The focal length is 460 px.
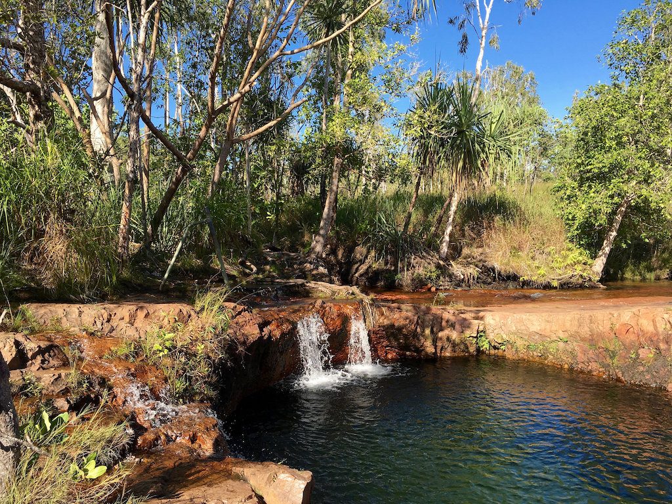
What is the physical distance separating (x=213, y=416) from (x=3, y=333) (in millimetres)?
2105

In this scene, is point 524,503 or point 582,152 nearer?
point 524,503

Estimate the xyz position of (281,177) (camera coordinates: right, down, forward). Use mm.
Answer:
(-1658, -2282, 14125)

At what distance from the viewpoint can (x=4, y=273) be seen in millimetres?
5094

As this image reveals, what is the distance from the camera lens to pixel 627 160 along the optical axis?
38.3ft

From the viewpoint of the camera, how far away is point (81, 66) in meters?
7.62

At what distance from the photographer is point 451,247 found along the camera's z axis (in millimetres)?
14125

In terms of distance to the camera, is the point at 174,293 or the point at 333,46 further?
the point at 333,46

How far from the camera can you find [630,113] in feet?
37.1

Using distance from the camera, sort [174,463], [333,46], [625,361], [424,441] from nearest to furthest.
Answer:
[174,463] → [424,441] → [625,361] → [333,46]

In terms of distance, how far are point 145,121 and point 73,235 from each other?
211cm

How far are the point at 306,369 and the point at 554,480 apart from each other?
3.87m

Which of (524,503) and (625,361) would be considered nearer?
(524,503)

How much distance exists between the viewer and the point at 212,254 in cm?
919

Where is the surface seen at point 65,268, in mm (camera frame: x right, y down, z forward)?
(-3249, 201, 5535)

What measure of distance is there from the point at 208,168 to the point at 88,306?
818 cm

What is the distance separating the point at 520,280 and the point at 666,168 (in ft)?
15.3

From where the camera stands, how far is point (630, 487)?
425 centimetres

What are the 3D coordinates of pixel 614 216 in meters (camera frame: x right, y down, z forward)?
(7.43, -0.95, 12.30)

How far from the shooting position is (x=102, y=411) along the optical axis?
159 inches

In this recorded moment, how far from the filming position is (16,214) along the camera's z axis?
5.33m

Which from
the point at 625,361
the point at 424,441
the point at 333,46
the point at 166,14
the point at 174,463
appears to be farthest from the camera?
the point at 333,46

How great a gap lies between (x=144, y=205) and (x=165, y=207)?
1.13 feet
